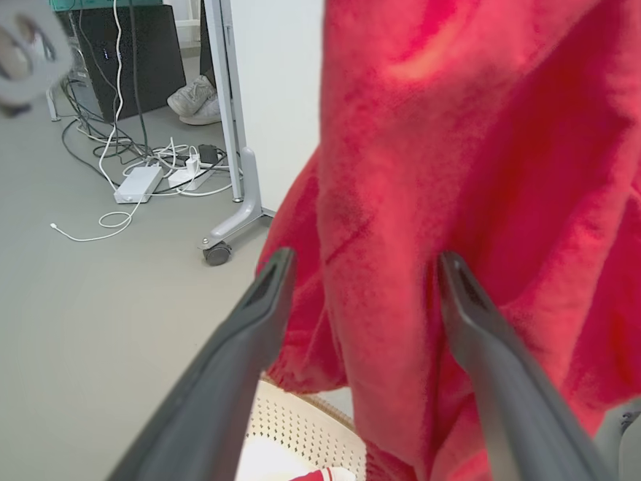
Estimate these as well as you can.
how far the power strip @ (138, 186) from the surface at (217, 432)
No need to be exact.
1.31 m
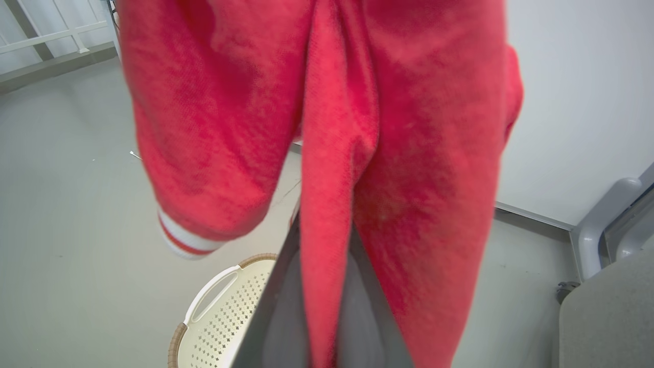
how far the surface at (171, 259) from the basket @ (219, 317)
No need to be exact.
0.29 m
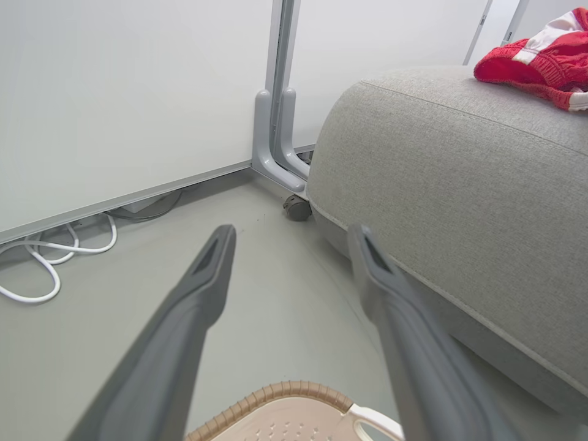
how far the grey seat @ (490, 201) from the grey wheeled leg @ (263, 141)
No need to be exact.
0.51 m
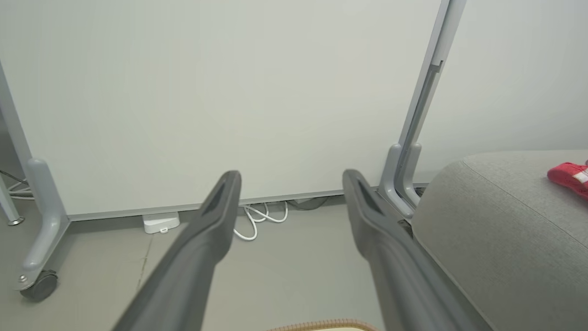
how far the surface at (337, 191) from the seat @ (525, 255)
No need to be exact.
0.52 m
